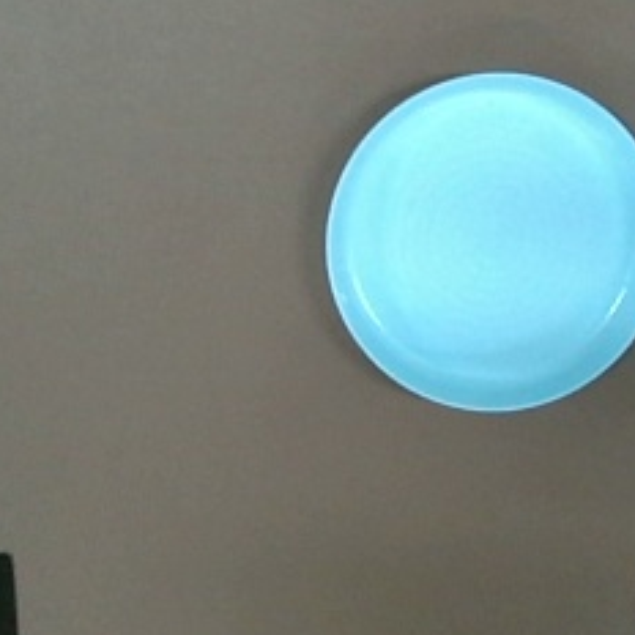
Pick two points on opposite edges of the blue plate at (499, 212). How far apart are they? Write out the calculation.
Physical size ≈ 18.5 cm
Edge pixels: (496, 75), (496, 409)
Size in the image = 409 - 75 = 334 px
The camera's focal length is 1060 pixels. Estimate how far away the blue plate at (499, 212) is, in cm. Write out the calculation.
Depth = focal length * physical size / size in the image = 1060 * 18.5 / 334 = 58.7 cm
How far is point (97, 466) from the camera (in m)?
0.597
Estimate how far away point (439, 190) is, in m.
0.586
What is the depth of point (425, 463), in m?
0.609
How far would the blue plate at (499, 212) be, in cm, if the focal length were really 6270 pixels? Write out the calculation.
Depth = focal length * physical size / size in the image = 6270 * 18.5 / 334 = 347.3 cm
